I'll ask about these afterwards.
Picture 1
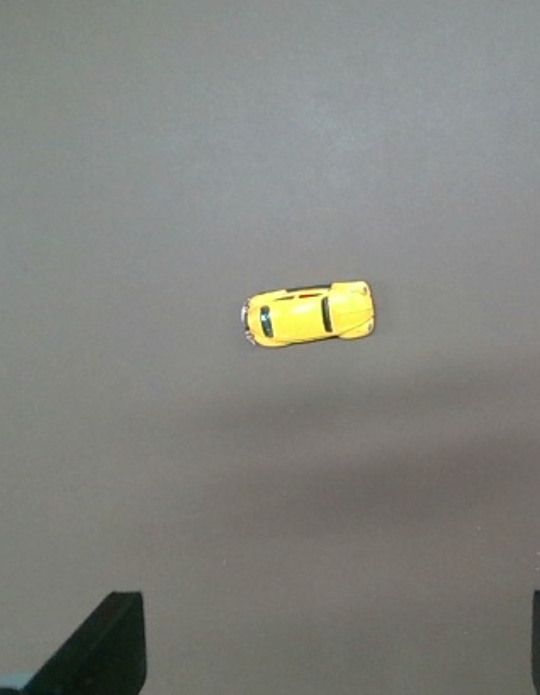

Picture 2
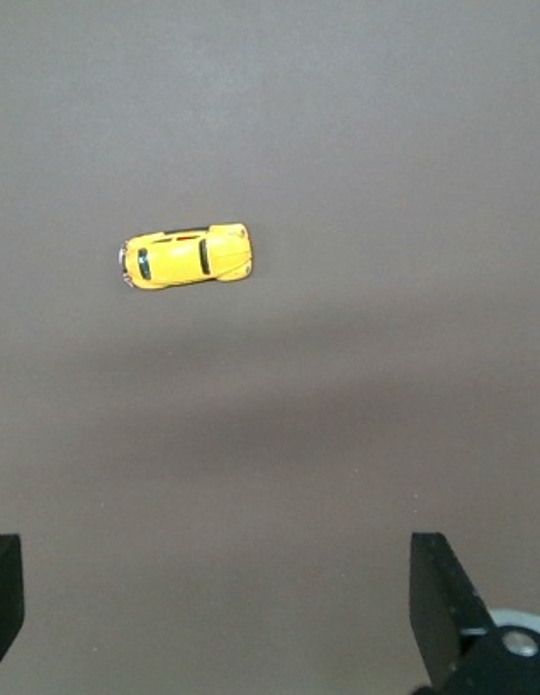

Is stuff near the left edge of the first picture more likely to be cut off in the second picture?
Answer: Yes.
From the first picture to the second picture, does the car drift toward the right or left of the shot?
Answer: Left.
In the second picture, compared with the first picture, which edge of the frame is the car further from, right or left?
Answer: Right.
